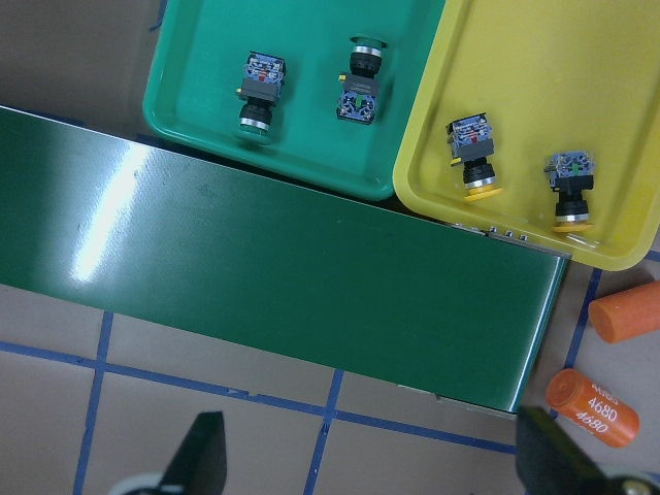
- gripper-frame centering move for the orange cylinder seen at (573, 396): right 22.9 cm, then down 12.6 cm
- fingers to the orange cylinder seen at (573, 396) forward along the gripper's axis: 30.8 cm
